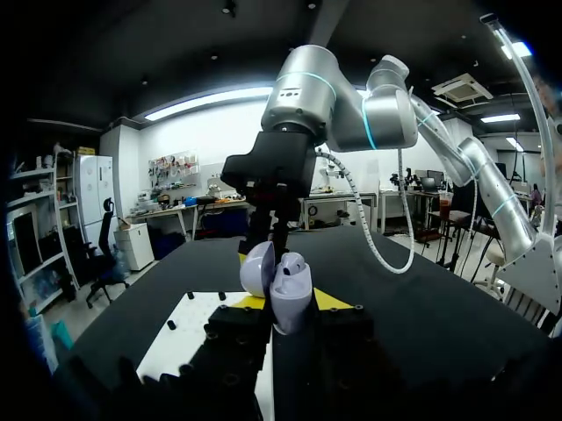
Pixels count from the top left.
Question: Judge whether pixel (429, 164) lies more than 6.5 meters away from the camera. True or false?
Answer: False.

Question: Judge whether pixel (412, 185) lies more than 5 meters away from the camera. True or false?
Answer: False.

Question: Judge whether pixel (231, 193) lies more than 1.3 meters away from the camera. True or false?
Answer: True.

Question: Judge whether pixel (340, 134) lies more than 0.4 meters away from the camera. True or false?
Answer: False.

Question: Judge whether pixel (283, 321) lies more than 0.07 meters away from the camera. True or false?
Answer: True.

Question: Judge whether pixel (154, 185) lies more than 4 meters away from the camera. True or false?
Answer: False.

